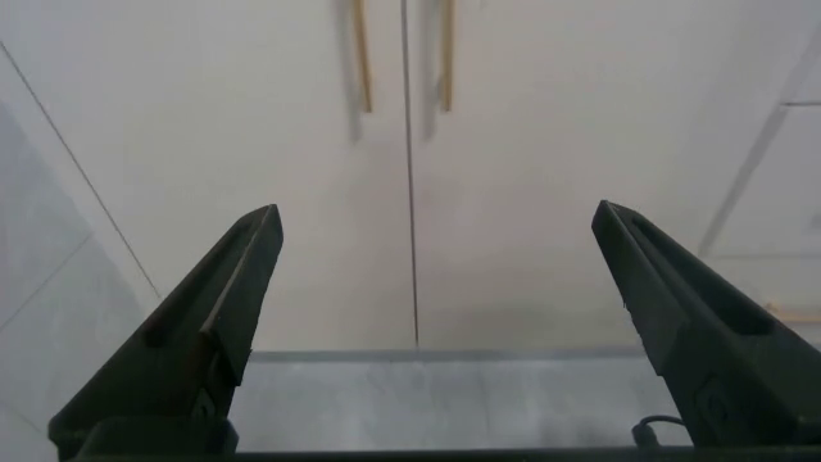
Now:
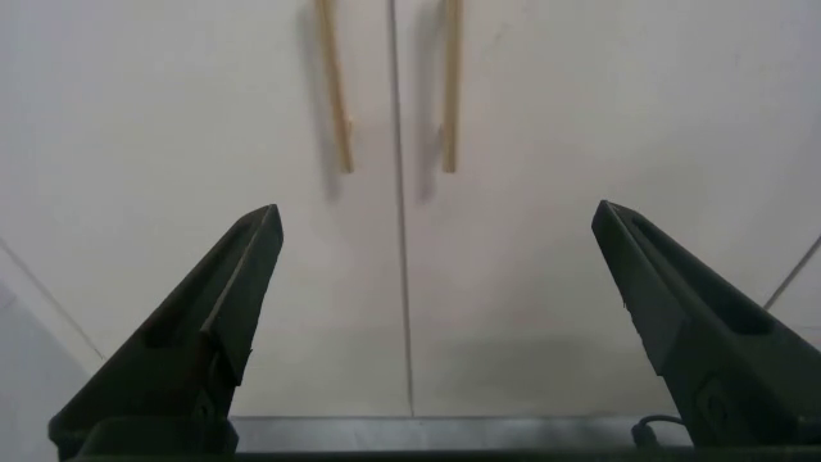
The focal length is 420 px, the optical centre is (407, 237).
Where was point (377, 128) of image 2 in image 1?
[391, 78]
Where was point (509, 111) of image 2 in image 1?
[491, 63]
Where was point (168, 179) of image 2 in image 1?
[228, 122]
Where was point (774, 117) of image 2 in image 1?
[691, 67]
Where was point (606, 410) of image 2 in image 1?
[585, 343]
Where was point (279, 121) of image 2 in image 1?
[317, 73]
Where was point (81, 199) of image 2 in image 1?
[158, 140]
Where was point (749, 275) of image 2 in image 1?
[691, 205]
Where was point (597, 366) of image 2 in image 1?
[574, 297]
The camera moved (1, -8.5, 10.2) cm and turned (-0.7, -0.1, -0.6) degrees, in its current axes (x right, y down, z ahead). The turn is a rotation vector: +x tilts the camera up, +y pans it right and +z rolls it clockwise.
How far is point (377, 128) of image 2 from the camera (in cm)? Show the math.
Match in image 1: (391, 78)
Lens distortion: small
Without the rotation = (391, 78) rotated by (0.7, 0.1, 0.6) degrees = (393, 72)
Shift in y = 72 - 128 = -56 px
Pixels from centre = 72 - 237 = -165 px
Depth = (focal length * move down - pixels from centre * move ahead) / shift = (420 * (-8.5) - (-165) * 10.2) / (-56) = (-3570 - (-1683)) / (-56) = -1887 / (-56) = 33.7 cm
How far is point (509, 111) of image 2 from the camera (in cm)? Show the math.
Match in image 1: (491, 63)
Lens distortion: small
Without the rotation = (491, 63) rotated by (0.7, 0.1, 0.6) degrees = (494, 58)
Shift in y = 58 - 111 = -53 px
Pixels from centre = 58 - 237 = -179 px
Depth = (focal length * move down - pixels from centre * move ahead) / shift = (420 * (-8.5) - (-179) * 10.2) / (-53) = (-3570 - (-1825.8)) / (-53) = -1744.2 / (-53) = 32.9 cm
